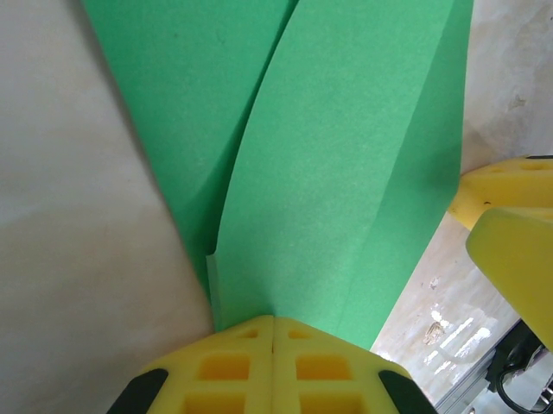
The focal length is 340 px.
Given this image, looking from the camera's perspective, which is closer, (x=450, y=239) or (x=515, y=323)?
(x=450, y=239)

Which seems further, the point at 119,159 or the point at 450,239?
the point at 450,239

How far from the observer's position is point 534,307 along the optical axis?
2.70 inches

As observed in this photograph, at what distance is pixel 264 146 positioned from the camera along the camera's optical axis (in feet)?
0.219

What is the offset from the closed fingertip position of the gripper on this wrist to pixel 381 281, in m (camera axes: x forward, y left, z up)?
(0.023, -0.037, 0.010)

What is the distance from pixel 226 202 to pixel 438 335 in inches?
6.62

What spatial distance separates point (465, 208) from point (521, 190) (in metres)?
0.020

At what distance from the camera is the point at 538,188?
0.096m

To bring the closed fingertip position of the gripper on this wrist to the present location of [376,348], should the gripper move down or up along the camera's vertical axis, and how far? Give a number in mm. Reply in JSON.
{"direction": "down", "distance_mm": 24}

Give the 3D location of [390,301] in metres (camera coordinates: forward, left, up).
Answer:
(0.128, -0.045, -0.035)

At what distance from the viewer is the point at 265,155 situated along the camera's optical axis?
0.068 metres

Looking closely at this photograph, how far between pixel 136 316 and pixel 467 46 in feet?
0.354

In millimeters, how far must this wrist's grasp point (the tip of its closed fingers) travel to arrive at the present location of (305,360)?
24

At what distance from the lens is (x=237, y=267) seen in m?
0.075

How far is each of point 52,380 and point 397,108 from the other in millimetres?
96

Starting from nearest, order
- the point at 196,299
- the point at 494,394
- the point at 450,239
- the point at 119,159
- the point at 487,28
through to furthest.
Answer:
the point at 119,159
the point at 196,299
the point at 487,28
the point at 450,239
the point at 494,394

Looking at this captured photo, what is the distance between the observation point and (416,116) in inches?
3.64

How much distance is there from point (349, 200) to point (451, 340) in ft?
0.538

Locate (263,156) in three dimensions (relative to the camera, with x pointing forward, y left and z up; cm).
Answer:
(6.7, 0.1, 1.1)

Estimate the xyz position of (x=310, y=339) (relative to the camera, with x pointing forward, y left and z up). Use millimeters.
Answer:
(77, -9, -29)

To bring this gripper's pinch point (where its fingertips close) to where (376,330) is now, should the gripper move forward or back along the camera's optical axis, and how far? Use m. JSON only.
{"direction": "forward", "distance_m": 0.038}

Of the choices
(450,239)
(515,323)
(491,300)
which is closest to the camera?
(450,239)

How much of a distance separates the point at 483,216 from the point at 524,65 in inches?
2.90

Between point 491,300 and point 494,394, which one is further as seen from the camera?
point 494,394

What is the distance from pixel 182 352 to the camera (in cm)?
7.1

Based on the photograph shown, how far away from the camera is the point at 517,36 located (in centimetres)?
10.7

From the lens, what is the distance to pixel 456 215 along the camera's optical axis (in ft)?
0.410
